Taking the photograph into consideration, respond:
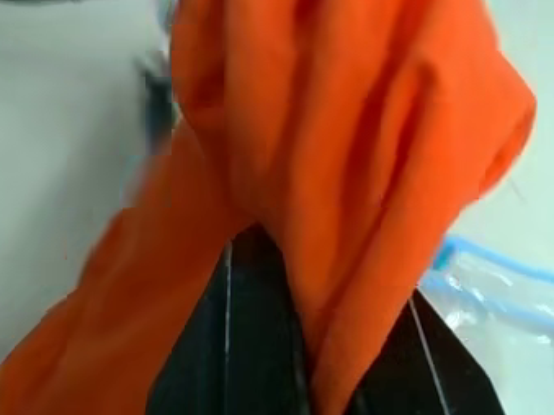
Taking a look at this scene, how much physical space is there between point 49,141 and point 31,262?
3.17 inches

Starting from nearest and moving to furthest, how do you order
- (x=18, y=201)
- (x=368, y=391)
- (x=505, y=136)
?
(x=368, y=391), (x=505, y=136), (x=18, y=201)

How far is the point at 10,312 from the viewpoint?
0.30 meters

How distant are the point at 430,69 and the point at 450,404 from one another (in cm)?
3.6

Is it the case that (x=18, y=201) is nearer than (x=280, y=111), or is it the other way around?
(x=280, y=111)

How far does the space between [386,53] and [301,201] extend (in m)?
0.02

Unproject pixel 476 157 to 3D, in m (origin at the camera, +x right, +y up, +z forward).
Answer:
(0.022, 0.006, 0.073)

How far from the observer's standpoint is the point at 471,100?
0.244ft

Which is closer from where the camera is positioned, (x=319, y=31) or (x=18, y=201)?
(x=319, y=31)

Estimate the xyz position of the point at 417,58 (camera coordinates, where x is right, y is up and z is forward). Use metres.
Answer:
(0.016, 0.017, 0.074)

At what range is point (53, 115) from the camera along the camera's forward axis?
377mm

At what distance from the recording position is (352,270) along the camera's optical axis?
6.5 cm

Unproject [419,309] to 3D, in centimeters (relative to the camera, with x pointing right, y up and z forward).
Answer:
(1.4, -1.0, 6.7)

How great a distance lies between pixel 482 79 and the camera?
0.08 metres

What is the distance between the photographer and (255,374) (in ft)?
0.19

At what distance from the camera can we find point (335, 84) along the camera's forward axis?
0.244 feet

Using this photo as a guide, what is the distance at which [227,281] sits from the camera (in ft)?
0.23

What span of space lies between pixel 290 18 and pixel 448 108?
2.8cm

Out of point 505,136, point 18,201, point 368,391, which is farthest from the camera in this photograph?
point 18,201

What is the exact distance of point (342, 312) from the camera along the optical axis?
0.06 m

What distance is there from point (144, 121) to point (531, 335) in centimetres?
25.6
